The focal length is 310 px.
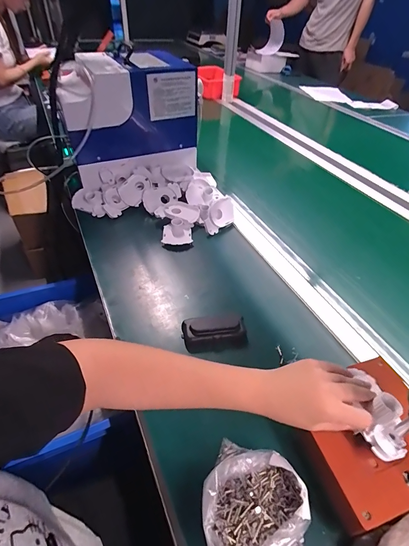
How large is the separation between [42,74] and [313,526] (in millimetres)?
1607

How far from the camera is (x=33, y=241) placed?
1.38m

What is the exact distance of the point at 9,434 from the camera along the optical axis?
0.809 feet

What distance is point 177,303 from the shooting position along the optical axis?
577 mm

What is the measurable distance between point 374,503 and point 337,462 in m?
0.04

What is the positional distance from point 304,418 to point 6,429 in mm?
274

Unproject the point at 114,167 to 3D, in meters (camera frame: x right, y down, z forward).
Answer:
(-0.223, -0.262, 0.765)

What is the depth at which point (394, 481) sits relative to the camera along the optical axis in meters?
0.32

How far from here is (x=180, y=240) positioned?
2.275ft

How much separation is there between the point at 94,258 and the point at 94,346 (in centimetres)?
37.3

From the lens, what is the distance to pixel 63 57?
59.4cm

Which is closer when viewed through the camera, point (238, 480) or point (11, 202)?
point (238, 480)

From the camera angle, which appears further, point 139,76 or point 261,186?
point 261,186

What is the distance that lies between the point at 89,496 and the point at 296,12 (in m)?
2.17

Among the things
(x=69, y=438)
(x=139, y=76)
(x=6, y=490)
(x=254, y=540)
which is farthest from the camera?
(x=139, y=76)

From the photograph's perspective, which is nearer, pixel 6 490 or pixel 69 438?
pixel 6 490

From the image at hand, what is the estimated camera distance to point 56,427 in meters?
0.30

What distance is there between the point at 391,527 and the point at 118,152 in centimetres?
82.8

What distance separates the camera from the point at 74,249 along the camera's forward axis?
1.37m

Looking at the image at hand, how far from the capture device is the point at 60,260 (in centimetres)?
142.9

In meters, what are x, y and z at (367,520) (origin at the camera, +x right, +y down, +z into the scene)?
(0.158, 0.240, 0.298)

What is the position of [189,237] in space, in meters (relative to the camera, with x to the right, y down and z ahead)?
(-0.035, -0.080, 0.701)

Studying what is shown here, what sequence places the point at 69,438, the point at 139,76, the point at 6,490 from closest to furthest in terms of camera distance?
the point at 6,490, the point at 69,438, the point at 139,76
